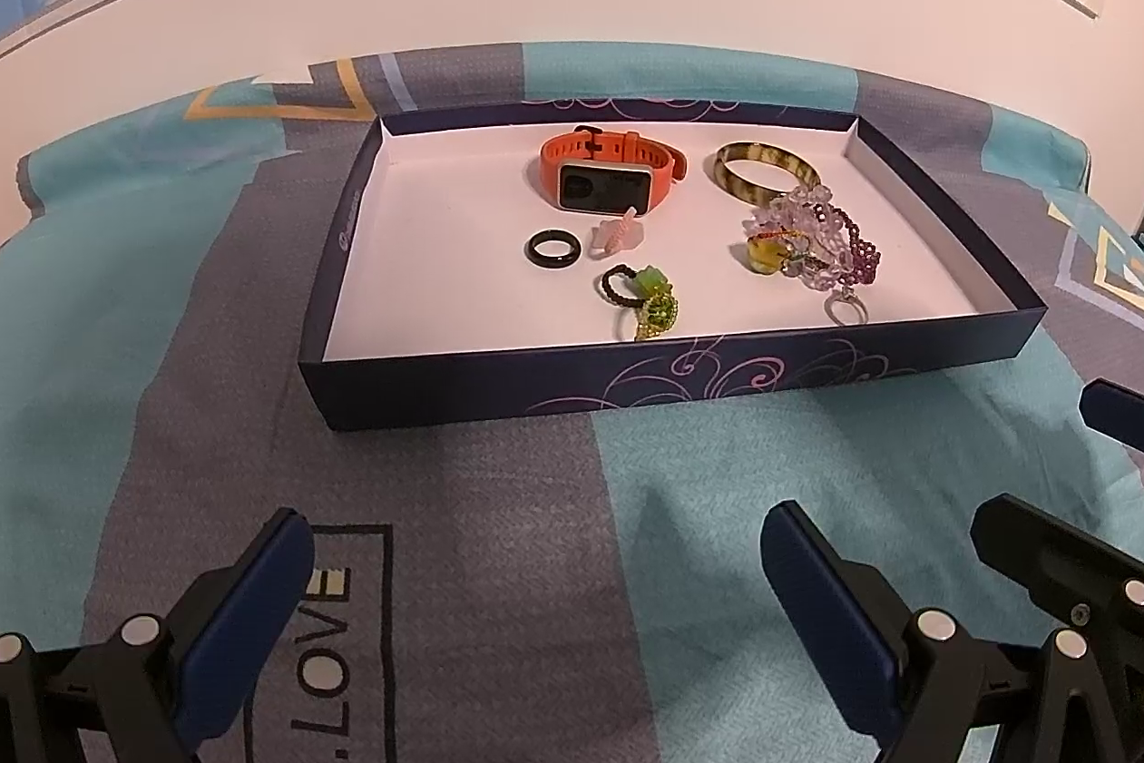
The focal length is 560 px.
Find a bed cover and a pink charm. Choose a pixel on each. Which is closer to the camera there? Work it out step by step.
Bed cover: pixel (550, 689), depth ~ 11.8 cm
Pink charm: pixel (620, 234), depth ~ 22.4 cm
Compare the depths: 11.8 < 22.4
Closer: bed cover
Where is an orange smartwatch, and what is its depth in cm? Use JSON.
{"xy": [605, 173], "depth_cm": 23.6}
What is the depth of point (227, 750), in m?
0.098
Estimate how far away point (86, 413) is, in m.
0.173
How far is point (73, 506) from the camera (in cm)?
14.3
